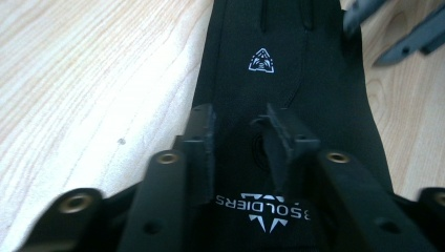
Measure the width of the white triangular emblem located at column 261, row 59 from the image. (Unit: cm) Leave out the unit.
1.4
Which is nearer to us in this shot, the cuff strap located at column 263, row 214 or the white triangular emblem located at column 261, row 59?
cuff strap
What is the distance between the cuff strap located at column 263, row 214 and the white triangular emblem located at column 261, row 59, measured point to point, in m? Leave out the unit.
0.085
